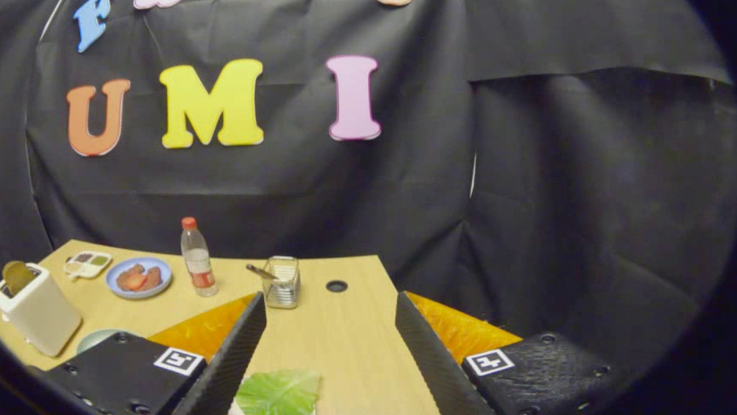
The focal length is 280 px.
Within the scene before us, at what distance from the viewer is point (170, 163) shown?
72.4 cm

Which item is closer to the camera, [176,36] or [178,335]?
[178,335]

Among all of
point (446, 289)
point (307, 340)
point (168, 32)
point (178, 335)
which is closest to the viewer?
point (178, 335)

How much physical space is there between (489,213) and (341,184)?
49.8cm

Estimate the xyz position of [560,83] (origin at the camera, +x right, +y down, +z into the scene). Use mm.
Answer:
(498, -323, 488)

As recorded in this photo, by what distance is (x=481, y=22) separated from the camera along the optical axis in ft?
2.139

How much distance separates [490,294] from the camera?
820 mm

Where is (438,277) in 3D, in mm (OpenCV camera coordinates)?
(275, 316, 1018)

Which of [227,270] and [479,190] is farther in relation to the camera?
[479,190]

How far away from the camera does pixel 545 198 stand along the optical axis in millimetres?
617

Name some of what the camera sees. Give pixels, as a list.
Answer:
- wire holder [281,280]
- white toaster [38,309]
- green leaf [277,394]
- pale round plate [96,338]
- red-capped clear bottle [199,269]

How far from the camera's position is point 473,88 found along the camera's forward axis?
0.801 metres

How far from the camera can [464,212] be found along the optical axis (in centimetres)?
94.0

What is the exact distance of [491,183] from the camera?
0.810 meters

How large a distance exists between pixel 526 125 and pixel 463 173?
30.8 cm

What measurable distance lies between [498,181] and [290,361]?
0.767 metres

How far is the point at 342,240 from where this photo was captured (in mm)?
967

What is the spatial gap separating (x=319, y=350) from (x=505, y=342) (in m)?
0.458
